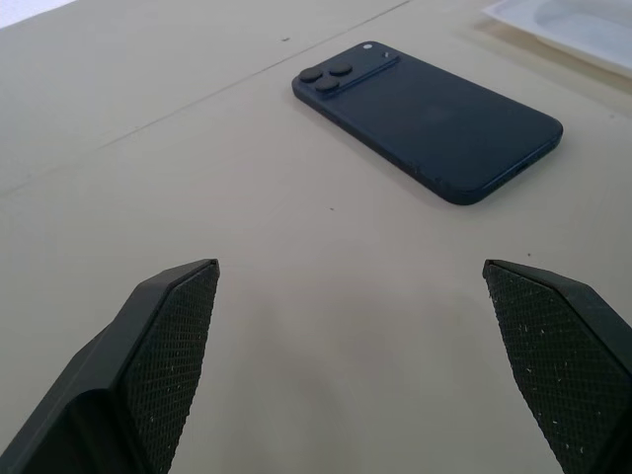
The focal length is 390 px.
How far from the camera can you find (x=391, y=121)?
0.212m

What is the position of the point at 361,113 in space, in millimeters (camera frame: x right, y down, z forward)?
(26, -73, 223)

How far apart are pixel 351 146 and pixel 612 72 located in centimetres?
16.0

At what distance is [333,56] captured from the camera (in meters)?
0.268

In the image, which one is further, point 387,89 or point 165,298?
point 387,89

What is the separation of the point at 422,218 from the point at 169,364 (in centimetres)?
13.3

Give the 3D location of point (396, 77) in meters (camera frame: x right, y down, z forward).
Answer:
(0.050, -0.101, 0.241)

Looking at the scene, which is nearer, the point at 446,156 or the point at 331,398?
the point at 331,398

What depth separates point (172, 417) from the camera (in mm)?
71

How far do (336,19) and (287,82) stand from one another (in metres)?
0.103

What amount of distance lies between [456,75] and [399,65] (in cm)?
3.8

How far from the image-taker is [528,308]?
82 mm

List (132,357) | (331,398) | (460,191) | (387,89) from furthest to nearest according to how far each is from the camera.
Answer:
1. (387,89)
2. (460,191)
3. (331,398)
4. (132,357)

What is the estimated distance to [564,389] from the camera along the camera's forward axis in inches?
2.76

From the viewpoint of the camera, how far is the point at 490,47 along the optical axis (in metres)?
0.265

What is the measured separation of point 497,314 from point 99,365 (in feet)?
0.288

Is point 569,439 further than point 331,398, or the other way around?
point 331,398

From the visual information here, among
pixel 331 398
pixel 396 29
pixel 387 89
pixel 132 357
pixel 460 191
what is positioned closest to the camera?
pixel 132 357

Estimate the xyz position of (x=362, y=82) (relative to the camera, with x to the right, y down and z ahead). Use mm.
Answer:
(29, -99, 244)

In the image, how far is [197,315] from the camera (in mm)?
87

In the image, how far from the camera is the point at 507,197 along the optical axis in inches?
7.04

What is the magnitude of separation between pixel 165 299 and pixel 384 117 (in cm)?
17.7

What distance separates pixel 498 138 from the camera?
0.619 feet
